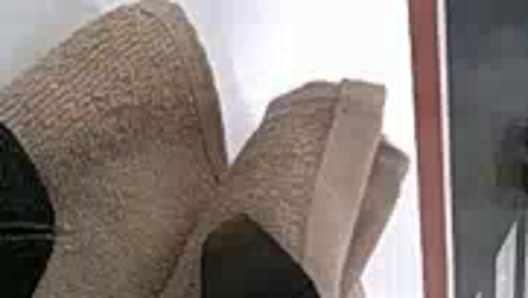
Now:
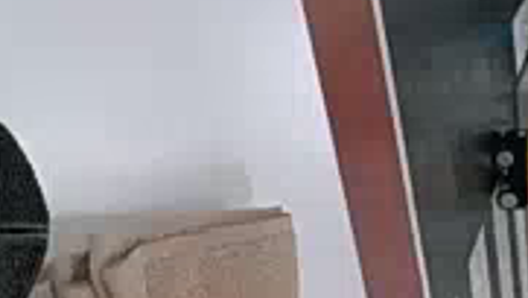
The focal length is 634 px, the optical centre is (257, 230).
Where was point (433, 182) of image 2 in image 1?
[472, 171]
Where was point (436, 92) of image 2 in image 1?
[487, 78]
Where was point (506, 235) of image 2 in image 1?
out of view
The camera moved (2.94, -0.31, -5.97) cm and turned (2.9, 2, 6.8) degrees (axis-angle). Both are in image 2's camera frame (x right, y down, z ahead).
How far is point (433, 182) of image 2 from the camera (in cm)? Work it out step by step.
In image 1: (472, 171)
Lens distortion: small
Without the rotation = (472, 171) rotated by (-2.9, -2, -6.8) degrees = (440, 180)
Disparity in x = 440 - 433 = 7 px, too small to triangulate
Estimated depth ≈ 381.5 cm
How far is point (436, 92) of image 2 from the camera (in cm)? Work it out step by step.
In image 1: (487, 78)
Lens distortion: small
Without the rotation = (487, 78) rotated by (-2.9, -2, -6.8) degrees = (443, 89)
Disparity in x = 443 - 436 = 7 px, too small to triangulate
Estimated depth ≈ 385.2 cm
